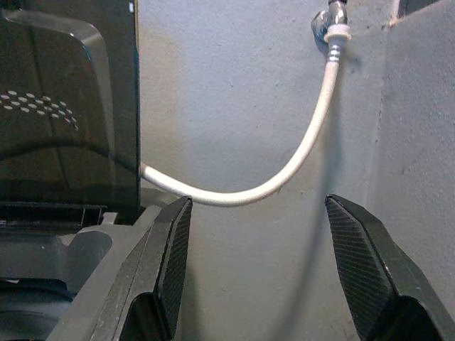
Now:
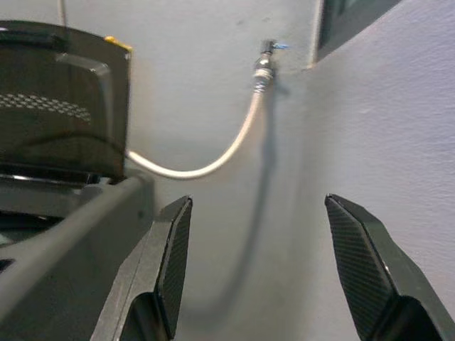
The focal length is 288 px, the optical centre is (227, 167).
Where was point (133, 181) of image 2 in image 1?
[153, 212]
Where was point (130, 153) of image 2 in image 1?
[147, 169]
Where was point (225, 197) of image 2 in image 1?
[272, 212]
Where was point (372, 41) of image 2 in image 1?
out of view
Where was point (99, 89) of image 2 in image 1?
[88, 69]
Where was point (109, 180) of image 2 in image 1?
[117, 216]
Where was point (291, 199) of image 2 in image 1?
hidden
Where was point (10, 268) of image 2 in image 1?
out of view
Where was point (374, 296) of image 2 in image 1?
on the gripper
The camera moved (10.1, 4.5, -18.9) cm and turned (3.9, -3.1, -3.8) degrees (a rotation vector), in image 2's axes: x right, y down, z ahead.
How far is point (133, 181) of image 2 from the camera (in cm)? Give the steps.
Same point in image 1: (153, 212)
Lens distortion: small
Without the rotation = (153, 212) rotated by (-3.9, 3.1, 3.8) degrees = (165, 227)
Parallax in y = 227 − 181 = 46 px
Pixels from centre = 227 − 167 = 60 px
Depth = (focal length × move down − pixels from centre × move ahead) / parallax = (288 × 4.5 − 60 × (-18.9)) / 46 = (1296 − (-1134)) / 46 = 2430 / 46 = 52.8 cm
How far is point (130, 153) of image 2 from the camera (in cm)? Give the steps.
Same point in image 1: (147, 169)
Lens distortion: small
Without the rotation = (147, 169) rotated by (-3.9, 3.1, 3.8) degrees = (163, 184)
Parallax in x = 163 − 130 = 33 px
Pixels from centre = 163 − 227 = -64 px
Depth = (focal length × move right − pixels from centre × move ahead) / parallax = (288 × 10.1 − (-64) × (-18.9)) / 33 = (2908.8 − 1209.6) / 33 = 1699.2 / 33 = 51.5 cm
